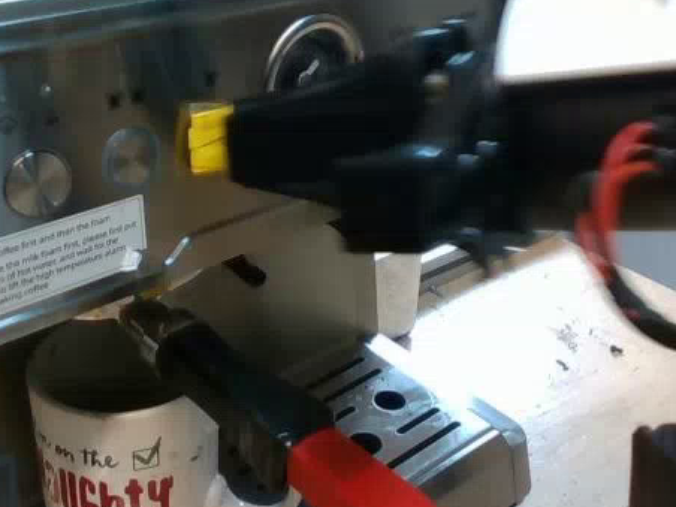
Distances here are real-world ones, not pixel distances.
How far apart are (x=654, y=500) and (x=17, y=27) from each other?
0.19 meters

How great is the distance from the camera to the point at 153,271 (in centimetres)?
29.4

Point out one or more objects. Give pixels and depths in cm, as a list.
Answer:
- holder [241,406]: 29.3 cm
- glossy red block [361,495]: 26.2 cm

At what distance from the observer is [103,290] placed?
0.28m

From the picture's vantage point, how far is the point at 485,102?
0.856ft

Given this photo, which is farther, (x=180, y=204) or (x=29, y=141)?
(x=180, y=204)

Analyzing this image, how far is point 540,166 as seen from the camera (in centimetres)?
26.1

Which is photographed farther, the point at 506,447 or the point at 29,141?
the point at 506,447

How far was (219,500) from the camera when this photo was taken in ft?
1.33

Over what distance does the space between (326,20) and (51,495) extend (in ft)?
0.77

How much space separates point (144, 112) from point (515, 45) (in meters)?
0.11

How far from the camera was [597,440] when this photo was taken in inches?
23.10

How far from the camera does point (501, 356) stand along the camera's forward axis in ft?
2.17

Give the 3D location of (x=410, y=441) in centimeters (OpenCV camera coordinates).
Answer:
(3.9, 10.2, 48.7)

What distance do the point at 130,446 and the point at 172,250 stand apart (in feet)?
0.34

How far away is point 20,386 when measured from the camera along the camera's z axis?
40.4 cm

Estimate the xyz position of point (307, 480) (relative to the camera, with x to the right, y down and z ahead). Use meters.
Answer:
(-0.009, 0.070, 0.274)

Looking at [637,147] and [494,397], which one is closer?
[637,147]
